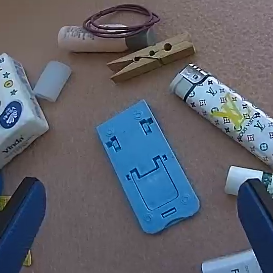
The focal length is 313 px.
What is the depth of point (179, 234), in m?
0.165
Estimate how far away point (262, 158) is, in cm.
16.0
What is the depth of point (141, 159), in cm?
18.4
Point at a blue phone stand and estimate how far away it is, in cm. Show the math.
Location: (146, 166)
Edges: (118, 182), (174, 154)
Apparent size = sqrt((174 - 118)**2 + (182 - 154)**2) = 63 px
True size ~ 3.8 cm
Depth = focal length * true size / apparent size = 313 * 3.8 / 63 = 18.9 cm
